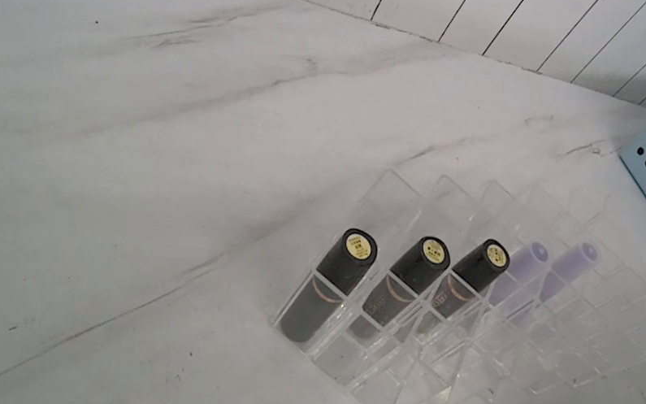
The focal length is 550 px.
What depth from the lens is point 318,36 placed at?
43.7 centimetres

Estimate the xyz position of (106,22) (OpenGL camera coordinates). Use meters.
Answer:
(-0.129, 0.101, -0.359)

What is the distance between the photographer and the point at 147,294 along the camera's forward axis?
28.1 cm

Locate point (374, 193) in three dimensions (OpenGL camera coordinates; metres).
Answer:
(0.038, 0.005, -0.378)

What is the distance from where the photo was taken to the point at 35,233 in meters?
0.276

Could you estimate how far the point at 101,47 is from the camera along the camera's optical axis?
34.9 cm

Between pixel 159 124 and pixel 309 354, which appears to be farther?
pixel 159 124

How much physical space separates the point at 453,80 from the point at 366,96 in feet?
0.345

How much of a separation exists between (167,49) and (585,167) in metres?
0.385

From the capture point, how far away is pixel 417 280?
26.6 centimetres

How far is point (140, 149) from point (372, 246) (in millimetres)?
150

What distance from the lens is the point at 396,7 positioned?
1.652 ft

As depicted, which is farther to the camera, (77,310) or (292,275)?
(292,275)

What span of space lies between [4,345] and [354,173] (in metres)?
0.219

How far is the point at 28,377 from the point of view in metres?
0.243

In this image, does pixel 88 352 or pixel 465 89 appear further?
pixel 465 89

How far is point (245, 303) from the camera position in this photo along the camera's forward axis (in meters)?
0.298

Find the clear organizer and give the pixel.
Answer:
(585,334)
